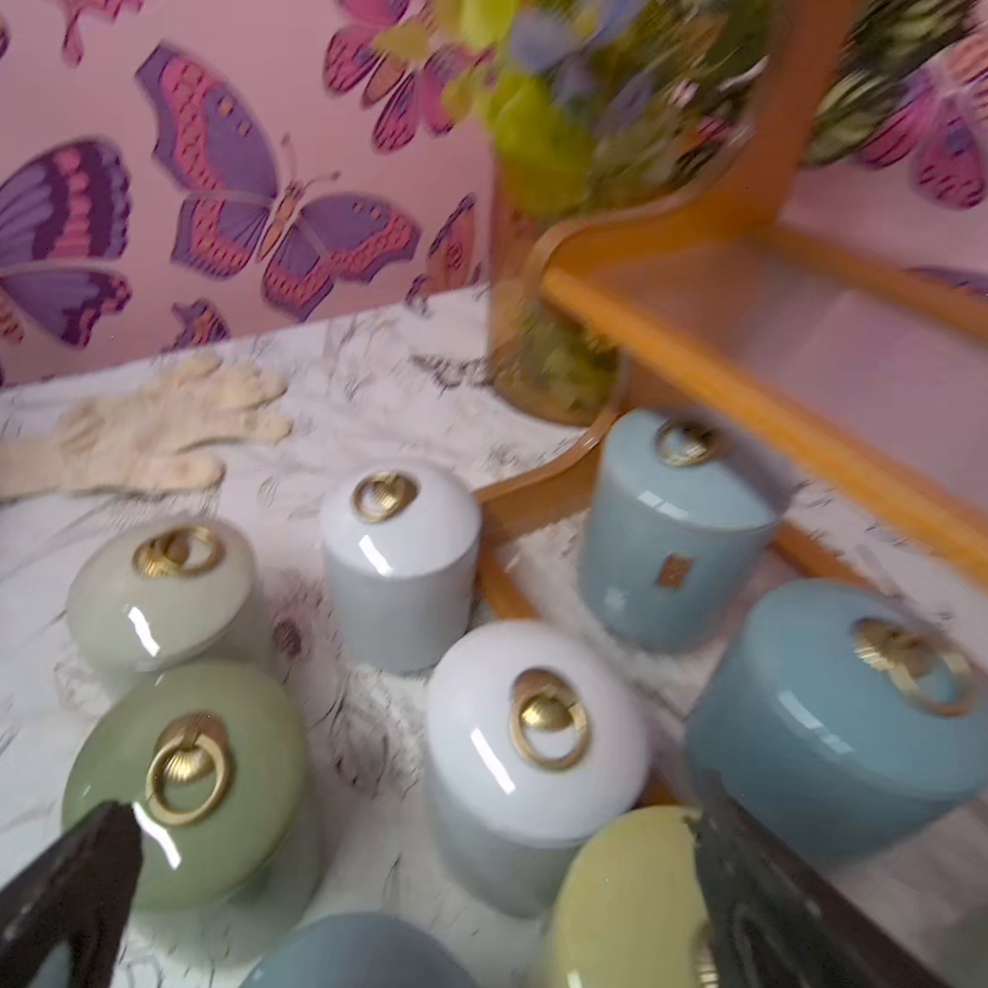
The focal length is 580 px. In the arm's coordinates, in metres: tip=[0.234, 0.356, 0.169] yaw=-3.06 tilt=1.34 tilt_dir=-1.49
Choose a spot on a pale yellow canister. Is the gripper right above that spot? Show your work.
Pale yellow canister: at (609, 919)
Spot straight below the gripper: (414, 970)
Offset right in the picture ≈ 0.049 m
Offset up in the picture ≈ 0.009 m
Picture right, in the arm's axes = (cos(yaw), sin(yaw)) = (cos(-3.06), sin(-3.06)) = (-0.997, -0.082)
Picture up, in the arm's axes = (-sin(yaw), cos(yaw)) = (0.082, -0.997)
Move = offset right × picture right + offset up × picture up = 0.049 × (-0.997, -0.082) + 0.009 × (0.082, -0.997) = (-0.048, -0.013) m
Goal = tip + move = (0.234, 0.356) + (-0.048, -0.013) = (0.186, 0.343) m
Length of the move = √((-0.048)² + (-0.013)²) = 0.050 m
Lined up (within 0.02 m)? 0.050 ≥ 0.02, so no
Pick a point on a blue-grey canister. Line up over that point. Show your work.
Blue-grey canister: at (343, 970)
Spot straight below the gripper: (414, 970)
Offset right in the picture ≈ -0.017 m
Offset up in the picture ≈ -0.001 m
Picture right, in the arm's axes = (cos(yaw), sin(yaw)) = (cos(-3.06), sin(-3.06)) = (-0.997, -0.082)
Picture up, in the arm's axes = (-sin(yaw), cos(yaw)) = (0.082, -0.997)
Move = offset right × picture right + offset up × picture up = -0.017 × (-0.997, -0.082) + (-0.001) × (0.082, -0.997) = (0.017, 0.002) m
Goal = tip + move = (0.234, 0.356) + (0.017, 0.002) = (0.251, 0.358) m
Length of the move = √(0.017² + 0.002²) = 0.017 m
Lined up before moving (within 0.02 m)? 0.017 < 0.02, so yes
